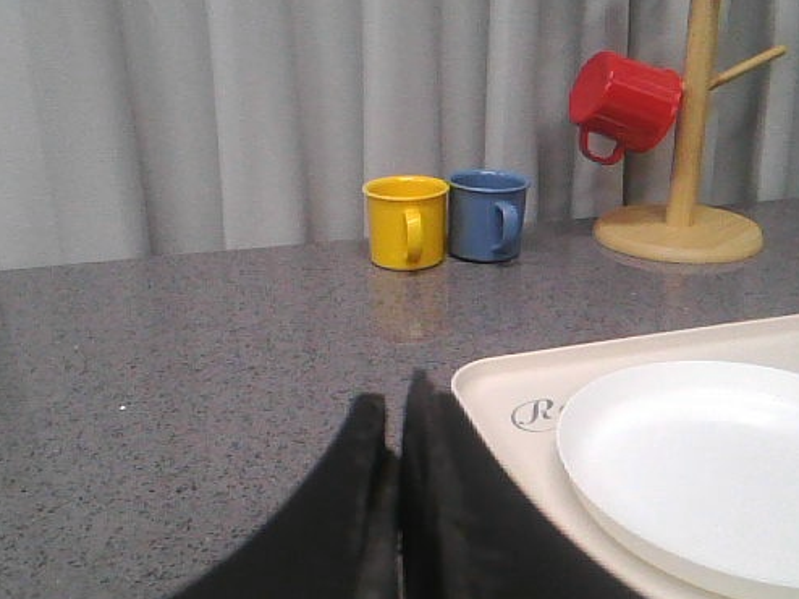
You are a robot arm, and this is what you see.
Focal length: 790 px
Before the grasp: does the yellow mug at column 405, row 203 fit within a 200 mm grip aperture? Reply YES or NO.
YES
